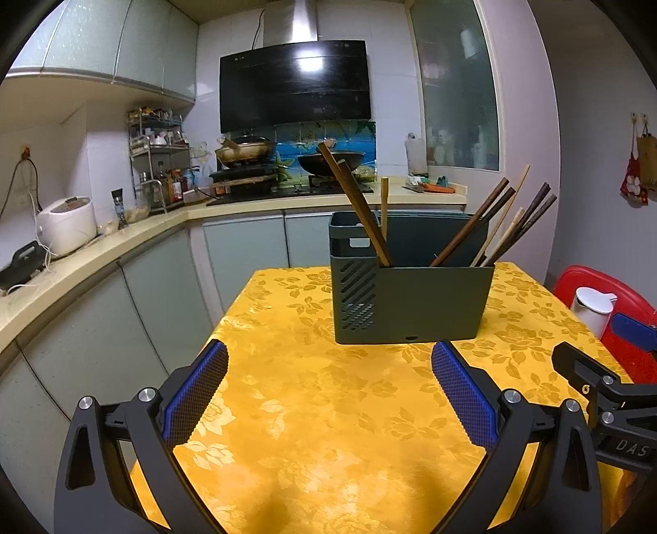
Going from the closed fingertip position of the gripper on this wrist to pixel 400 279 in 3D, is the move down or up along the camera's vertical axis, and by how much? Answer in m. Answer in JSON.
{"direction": "up", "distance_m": 0.027}

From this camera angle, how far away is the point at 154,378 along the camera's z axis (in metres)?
0.675

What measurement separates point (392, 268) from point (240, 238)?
86.2 cm

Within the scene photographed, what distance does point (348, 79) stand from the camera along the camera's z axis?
3.549 ft

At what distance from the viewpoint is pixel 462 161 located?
3.036 ft

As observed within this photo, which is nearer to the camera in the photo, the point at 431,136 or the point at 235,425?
the point at 235,425

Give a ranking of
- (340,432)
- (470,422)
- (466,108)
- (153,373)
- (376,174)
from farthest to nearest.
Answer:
(376,174)
(466,108)
(153,373)
(340,432)
(470,422)

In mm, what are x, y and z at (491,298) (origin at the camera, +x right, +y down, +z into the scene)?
(309, 48, 404)

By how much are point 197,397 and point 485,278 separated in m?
0.318

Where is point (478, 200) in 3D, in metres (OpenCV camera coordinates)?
(0.585, -0.282, 0.825)

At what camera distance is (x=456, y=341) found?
12.48 inches

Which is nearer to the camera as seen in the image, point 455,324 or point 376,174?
point 455,324

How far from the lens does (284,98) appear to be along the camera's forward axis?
44.39 inches

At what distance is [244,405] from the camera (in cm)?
24.4

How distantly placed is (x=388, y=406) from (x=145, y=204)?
1350mm

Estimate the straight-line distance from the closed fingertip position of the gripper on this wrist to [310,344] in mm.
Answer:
224

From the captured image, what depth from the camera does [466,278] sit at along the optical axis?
27.7cm

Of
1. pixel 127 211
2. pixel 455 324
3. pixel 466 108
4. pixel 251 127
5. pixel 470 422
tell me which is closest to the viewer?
pixel 470 422

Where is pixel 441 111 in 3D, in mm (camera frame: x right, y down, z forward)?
(586, -832, 1017)

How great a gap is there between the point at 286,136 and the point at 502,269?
4.361 feet

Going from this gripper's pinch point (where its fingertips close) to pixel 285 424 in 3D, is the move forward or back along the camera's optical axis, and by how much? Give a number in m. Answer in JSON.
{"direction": "forward", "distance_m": 0.092}

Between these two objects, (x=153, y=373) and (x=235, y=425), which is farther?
(x=153, y=373)

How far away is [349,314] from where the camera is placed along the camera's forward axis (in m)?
0.318

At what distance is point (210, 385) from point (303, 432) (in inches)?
6.95

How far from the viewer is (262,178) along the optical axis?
3.301ft

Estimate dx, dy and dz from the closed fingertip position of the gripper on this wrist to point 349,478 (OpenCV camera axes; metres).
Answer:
(0.019, 0.142, 0.034)

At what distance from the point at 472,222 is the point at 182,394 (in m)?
0.283
